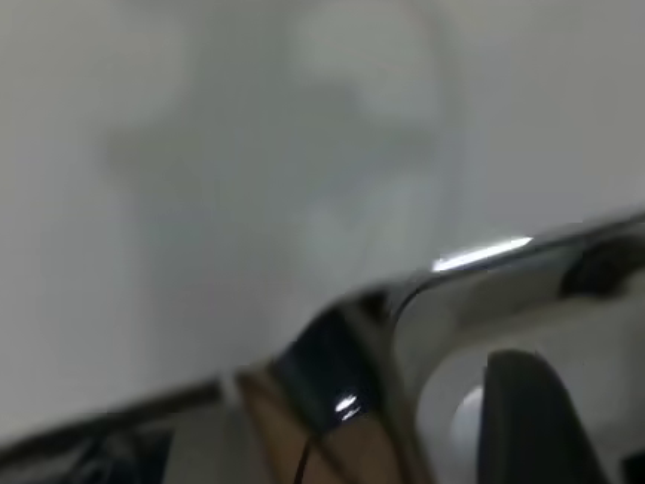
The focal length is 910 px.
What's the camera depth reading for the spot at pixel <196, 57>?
Its depth is about 45.7 cm.
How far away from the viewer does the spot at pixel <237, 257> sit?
The camera is 48.6 cm from the spot at pixel <237, 257>.
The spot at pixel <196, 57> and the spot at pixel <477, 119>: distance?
Roughly 14.8 cm.
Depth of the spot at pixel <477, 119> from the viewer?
I'd say 47.3 cm.
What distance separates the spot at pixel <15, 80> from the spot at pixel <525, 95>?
Looks like 26.0 cm.
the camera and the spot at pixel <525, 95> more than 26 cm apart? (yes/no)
yes
